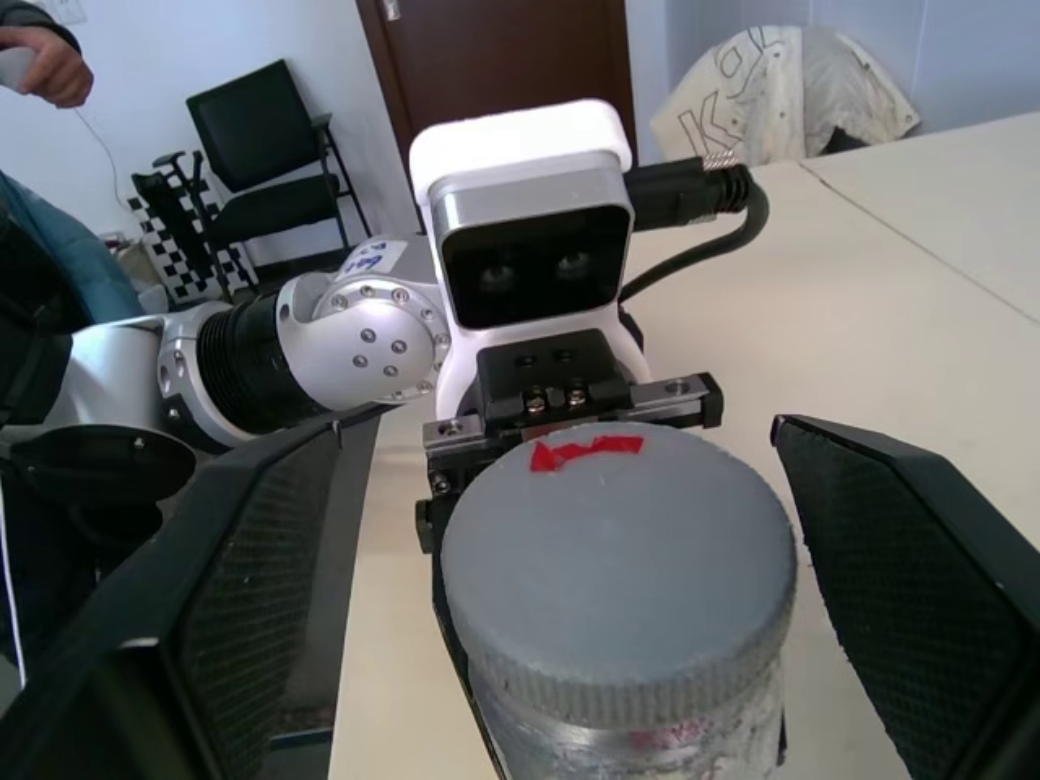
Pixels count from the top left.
(1) Width across the still-seated round grey ribbed lid, please. (Unit: centimetres) Answer in a sentence.
Solution: From the image, the width of the still-seated round grey ribbed lid is estimated at 4.4 cm.
